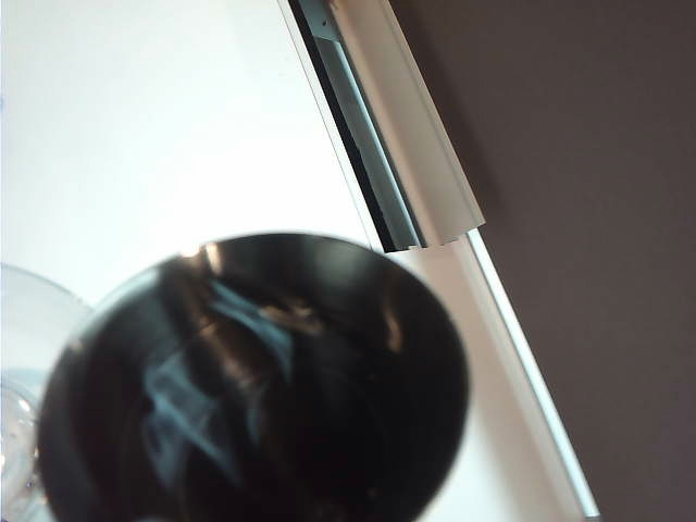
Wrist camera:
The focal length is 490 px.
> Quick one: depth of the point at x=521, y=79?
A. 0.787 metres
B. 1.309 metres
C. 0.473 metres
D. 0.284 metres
C
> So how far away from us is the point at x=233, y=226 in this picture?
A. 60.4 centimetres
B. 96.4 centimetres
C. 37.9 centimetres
C
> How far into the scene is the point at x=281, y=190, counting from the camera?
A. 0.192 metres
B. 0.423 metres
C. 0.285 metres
B
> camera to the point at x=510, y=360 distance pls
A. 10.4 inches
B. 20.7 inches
B
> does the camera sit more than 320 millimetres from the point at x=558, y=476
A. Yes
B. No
A
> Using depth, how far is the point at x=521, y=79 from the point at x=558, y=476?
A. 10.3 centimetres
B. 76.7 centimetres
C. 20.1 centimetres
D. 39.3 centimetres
D
